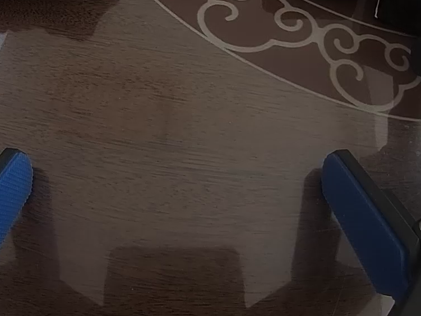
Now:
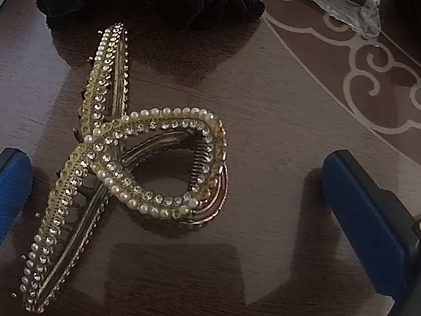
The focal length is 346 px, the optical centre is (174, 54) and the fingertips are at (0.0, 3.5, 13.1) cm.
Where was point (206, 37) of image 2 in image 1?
out of view
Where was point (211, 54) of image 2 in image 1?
[76, 3]
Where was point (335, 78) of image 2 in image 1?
[190, 9]
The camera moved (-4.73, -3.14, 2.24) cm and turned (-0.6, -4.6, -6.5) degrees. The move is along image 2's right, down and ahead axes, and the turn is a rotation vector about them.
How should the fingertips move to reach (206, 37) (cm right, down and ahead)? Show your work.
Same point in image 1: out of view, so can't triangulate
Depth: about 15.2 cm
Right of the camera = (x - centre x) * depth / focal length = (206 - 174) * 15.2 / 346 = 1.4 cm
Down from the camera = (y - centre y) * depth / focal length = (37 - 54) * 15.2 / 346 = -0.7 cm
Offset = (right, down, depth) - fingertips = (1.4, -0.7, 15.2) - (0.0, 3.5, 13.1) = (1.4, -4.2, 2.1) cm
Between the fingers? no
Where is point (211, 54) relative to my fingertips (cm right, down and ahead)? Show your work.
Same point in image 1: (76, 3)
Lens distortion: small
Without the rotation = (76, 3) rotated by (0.6, 4.6, 6.5) degrees = (112, -9)
Disparity in x = 112 - 211 = -99 px
Pixels from centre = 112 - 174 = -62 px
Depth = (focal length * move right - pixels from centre * move ahead) / disparity = (346 * (-4.73) - (-62) * 2.24) / (-99) = (-1636.58 - (-138.88)) / (-99) = -1497.7 / (-99) = 15.1 cm
Right of the camera = (x - centre x) * depth / focal length = (211 - 174) * 15.1 / 346 = 1.6 cm
Down from the camera = (y - centre y) * depth / focal length = (54 - 54) * 15.1 / 346 = 0.0 cm
Offset = (right, down, depth) - fingertips = (1.6, 0.0, 15.1) - (0.0, 3.5, 13.1) = (1.6, -3.5, 2.0) cm
Between the fingers? no
